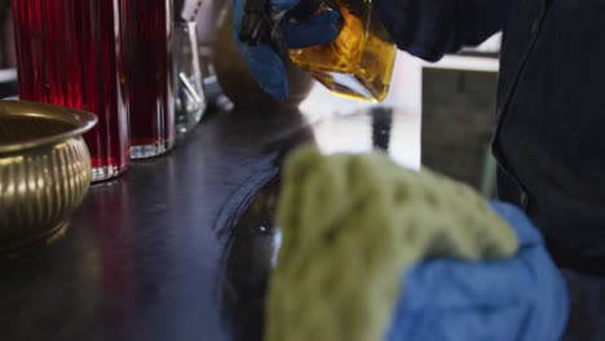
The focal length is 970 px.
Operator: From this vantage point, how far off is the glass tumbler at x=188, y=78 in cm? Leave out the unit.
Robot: 112.2
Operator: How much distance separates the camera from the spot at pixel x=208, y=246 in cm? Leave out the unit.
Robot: 80.9
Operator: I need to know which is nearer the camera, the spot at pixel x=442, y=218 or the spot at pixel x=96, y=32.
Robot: spot at pixel x=442, y=218
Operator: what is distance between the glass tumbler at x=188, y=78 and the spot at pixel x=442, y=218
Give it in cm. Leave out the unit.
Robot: 58.7
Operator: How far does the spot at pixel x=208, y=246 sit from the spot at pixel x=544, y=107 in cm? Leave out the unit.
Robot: 33.0
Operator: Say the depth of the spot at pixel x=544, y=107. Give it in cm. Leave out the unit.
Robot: 88.2
